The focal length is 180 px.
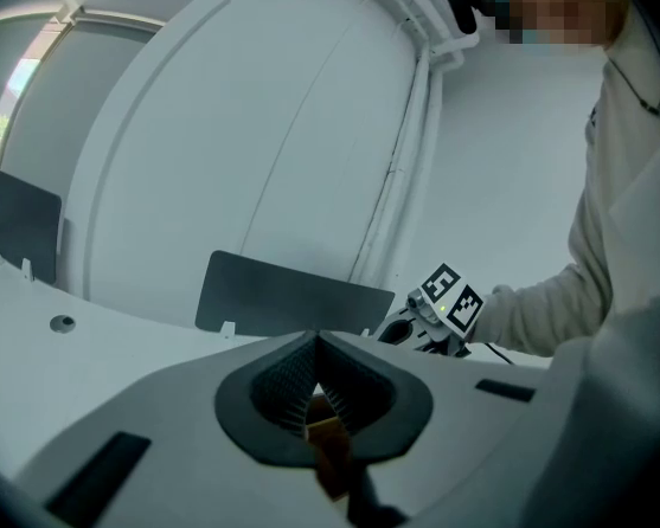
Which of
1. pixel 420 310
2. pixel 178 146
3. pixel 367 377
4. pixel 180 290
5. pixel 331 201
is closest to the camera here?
pixel 367 377

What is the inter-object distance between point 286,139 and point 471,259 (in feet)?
3.398

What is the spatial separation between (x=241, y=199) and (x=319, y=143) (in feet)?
1.170

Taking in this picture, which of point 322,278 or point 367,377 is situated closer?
point 367,377

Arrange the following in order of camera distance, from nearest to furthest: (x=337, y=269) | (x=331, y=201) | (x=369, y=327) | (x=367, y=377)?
(x=367, y=377) < (x=331, y=201) < (x=337, y=269) < (x=369, y=327)

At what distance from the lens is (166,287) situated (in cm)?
42.6

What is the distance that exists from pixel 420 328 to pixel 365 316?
58.4 centimetres

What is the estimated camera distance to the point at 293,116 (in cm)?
49.1

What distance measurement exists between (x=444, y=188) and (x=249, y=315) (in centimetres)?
122.4

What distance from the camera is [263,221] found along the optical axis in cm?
55.2

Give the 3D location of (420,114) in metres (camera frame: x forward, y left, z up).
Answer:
(0.774, -0.538, 0.843)

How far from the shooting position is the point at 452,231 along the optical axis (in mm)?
911

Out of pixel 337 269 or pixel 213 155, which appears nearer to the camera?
pixel 213 155

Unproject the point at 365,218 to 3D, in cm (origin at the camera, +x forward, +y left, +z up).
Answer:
(81.6, -16.8, 21.2)

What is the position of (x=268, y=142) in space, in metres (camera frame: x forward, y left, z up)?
(0.478, 0.194, 0.390)

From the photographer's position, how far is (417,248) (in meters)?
1.011

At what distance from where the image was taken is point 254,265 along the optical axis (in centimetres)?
46.1

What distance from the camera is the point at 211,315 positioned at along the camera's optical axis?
0.429m

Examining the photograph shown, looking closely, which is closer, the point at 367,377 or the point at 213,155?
the point at 367,377

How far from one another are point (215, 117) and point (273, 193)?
11.89 inches

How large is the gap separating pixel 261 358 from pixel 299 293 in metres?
0.510

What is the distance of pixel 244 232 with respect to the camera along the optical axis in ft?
1.727

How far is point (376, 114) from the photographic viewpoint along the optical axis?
687mm
